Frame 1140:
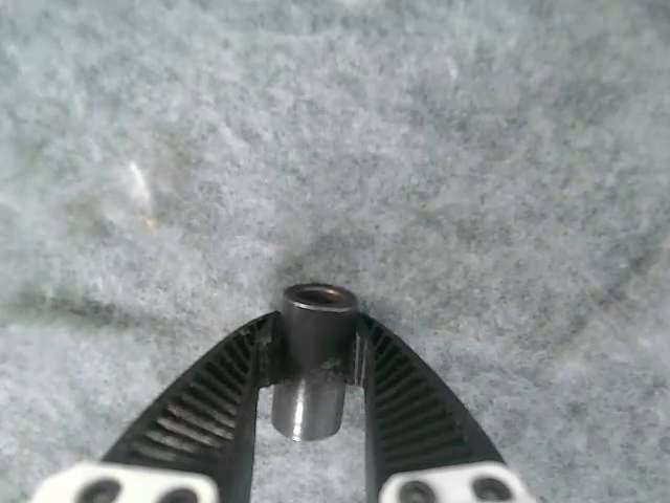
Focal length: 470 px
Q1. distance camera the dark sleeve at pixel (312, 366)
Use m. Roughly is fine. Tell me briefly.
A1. Approximately 0.11 meters.

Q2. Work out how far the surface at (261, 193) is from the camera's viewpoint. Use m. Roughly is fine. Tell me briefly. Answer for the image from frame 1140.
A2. The depth is 0.11 meters.

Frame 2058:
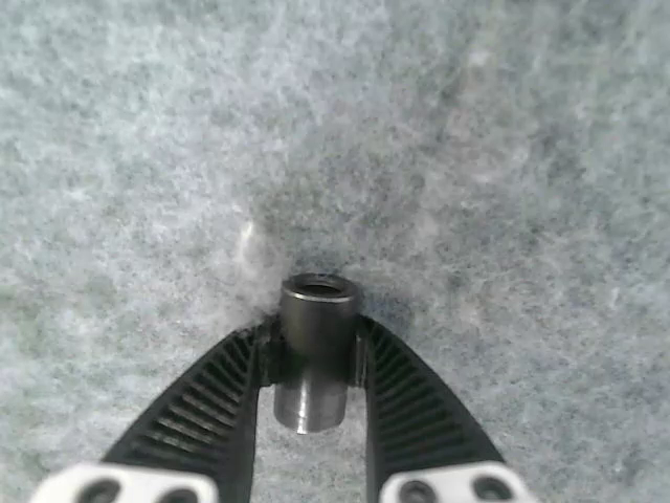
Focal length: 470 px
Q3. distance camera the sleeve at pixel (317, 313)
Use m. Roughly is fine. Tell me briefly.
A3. Somewhere near 0.10 meters.

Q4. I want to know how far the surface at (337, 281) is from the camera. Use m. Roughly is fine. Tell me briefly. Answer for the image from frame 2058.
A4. About 0.11 meters from the camera.

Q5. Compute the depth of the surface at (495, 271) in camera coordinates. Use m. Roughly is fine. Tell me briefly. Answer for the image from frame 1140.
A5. About 0.11 meters.

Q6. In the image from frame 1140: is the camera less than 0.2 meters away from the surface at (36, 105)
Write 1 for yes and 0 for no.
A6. 1

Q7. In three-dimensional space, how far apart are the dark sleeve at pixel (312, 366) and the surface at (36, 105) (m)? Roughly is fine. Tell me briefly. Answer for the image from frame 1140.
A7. Straight line: 0.08 meters.

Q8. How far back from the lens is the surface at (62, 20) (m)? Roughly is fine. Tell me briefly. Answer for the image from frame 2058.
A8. The depth is 0.10 meters.

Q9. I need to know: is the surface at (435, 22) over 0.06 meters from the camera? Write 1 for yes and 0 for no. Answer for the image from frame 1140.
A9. 1

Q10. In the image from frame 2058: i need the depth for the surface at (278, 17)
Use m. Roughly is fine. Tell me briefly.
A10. The camera is 0.10 meters from the surface at (278, 17).

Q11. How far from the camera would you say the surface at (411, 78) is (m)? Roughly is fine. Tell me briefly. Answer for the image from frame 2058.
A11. Maybe 0.10 meters.

